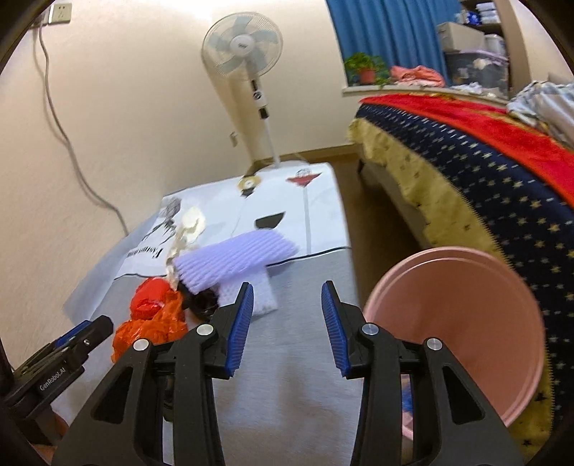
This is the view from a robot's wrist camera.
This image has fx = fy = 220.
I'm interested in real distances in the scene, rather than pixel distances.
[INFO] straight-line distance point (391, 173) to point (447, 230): 36.0 cm
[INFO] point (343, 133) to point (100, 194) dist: 148.9 cm
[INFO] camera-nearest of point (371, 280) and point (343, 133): Point (371, 280)
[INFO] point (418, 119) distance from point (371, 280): 51.3 cm
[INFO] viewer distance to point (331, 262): 26.9 cm
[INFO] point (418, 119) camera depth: 40.7 cm
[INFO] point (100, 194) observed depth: 35.5 cm
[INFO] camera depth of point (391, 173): 64.4 cm
